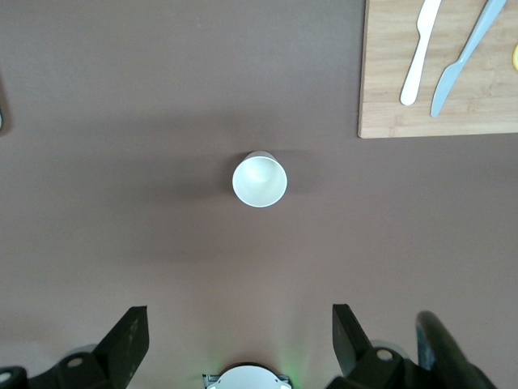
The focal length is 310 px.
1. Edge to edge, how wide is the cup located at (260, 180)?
7.7 cm.
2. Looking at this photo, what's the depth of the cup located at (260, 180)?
48.1 cm.
